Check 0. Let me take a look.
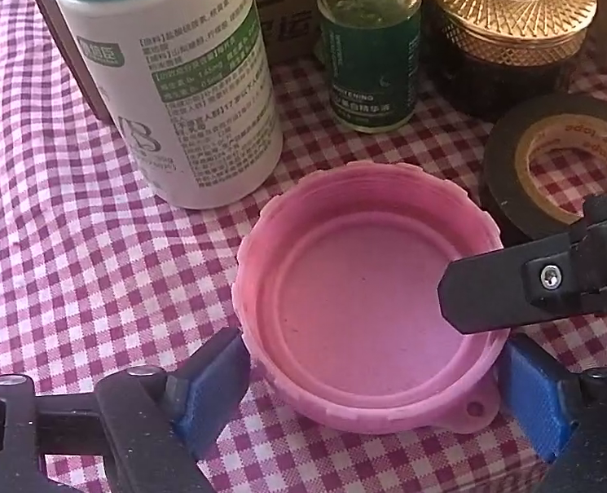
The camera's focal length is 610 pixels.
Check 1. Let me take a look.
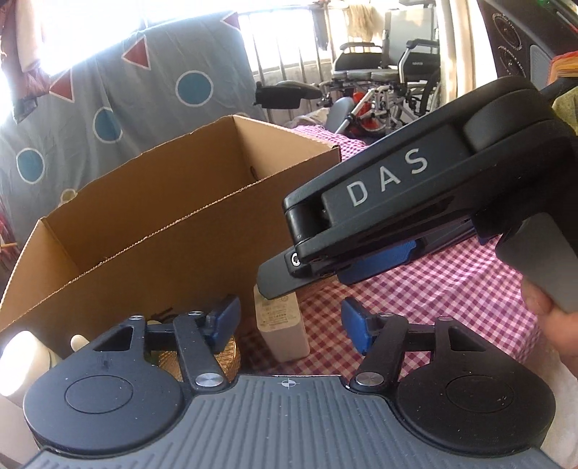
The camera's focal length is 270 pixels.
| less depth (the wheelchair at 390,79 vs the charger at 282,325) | the charger |
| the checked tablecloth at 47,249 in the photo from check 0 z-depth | 0.196m |
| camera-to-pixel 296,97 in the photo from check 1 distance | 1.077m |
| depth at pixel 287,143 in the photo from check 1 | 0.233m |
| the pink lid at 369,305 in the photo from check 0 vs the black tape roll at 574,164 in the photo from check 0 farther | the black tape roll |
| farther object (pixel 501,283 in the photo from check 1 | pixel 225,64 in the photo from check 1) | pixel 225,64 in the photo from check 1 |
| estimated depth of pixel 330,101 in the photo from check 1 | 1.278m |
